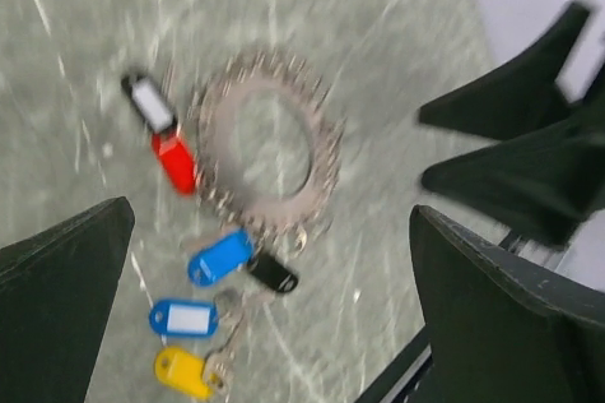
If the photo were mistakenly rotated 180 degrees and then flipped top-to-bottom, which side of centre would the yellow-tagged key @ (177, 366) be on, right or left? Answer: right
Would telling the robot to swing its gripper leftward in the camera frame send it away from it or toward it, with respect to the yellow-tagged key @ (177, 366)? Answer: toward it
